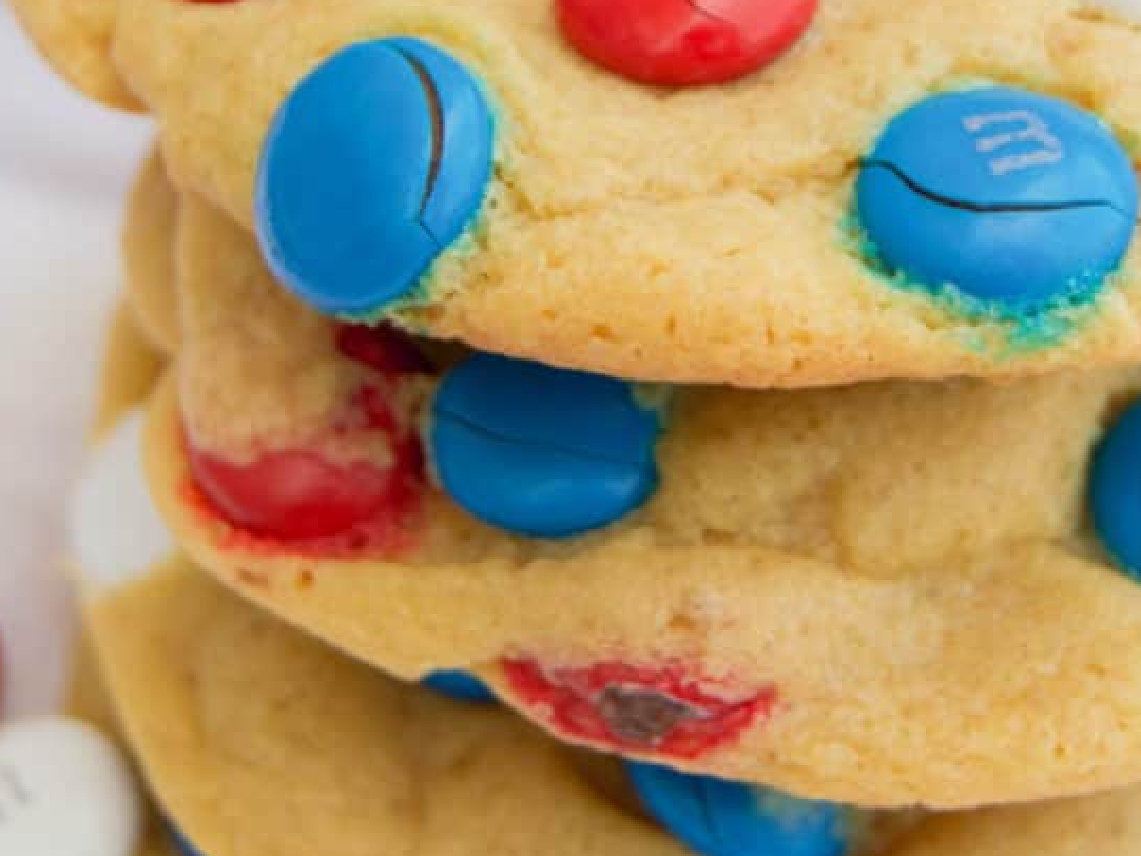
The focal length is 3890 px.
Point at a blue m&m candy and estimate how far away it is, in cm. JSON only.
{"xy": [998, 199], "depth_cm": 17.6}
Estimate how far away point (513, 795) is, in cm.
21.4
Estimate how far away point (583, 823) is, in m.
0.213
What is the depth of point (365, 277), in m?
0.180
